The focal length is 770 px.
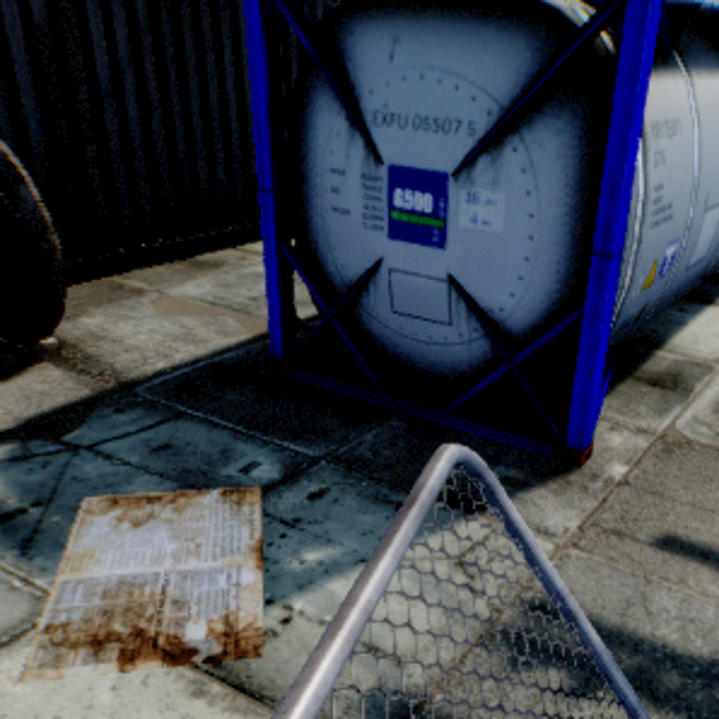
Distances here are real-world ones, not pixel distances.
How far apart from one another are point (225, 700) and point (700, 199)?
17.7 feet

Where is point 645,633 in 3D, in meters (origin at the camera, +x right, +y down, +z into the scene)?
(1.49, 1.42, 3.69)

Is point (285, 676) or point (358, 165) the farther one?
point (358, 165)

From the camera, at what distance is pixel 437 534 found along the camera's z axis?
461cm

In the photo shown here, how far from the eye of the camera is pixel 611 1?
4.59m

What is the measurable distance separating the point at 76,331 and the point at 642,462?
214 inches

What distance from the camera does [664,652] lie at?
140 inches

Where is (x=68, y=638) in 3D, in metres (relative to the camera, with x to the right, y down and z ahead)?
(-1.40, 1.38, 3.83)

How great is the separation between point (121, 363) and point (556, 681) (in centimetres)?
505

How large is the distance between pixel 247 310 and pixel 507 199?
4.07 meters

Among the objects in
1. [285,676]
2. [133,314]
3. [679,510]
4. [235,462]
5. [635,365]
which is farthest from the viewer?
[133,314]

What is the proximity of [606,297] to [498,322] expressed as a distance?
2.90 ft

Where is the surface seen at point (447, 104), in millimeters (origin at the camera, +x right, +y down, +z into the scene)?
(613, -1596, 5388)

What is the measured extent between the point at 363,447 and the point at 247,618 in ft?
6.59

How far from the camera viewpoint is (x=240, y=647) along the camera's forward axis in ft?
12.2

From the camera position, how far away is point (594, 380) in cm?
519

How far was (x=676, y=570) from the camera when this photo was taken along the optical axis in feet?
13.8

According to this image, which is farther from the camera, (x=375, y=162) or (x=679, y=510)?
(x=375, y=162)

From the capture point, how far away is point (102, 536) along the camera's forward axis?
4.67 m

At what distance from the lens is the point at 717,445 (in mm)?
5717

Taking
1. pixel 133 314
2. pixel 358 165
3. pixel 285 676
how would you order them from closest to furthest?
pixel 285 676 → pixel 358 165 → pixel 133 314

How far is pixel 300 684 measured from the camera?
1287 mm

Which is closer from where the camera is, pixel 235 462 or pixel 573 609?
pixel 573 609
